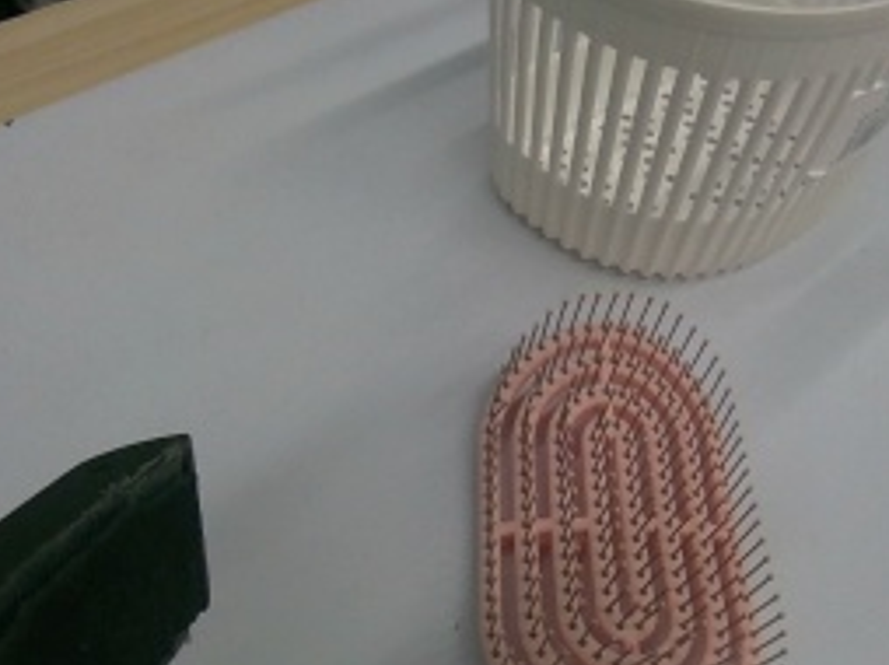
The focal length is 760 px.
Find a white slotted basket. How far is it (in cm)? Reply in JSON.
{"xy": [691, 110], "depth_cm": 20.2}
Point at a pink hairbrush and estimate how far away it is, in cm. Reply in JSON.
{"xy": [631, 624], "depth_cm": 18.9}
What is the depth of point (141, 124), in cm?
28.8
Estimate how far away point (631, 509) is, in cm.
20.7
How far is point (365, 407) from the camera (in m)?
0.232
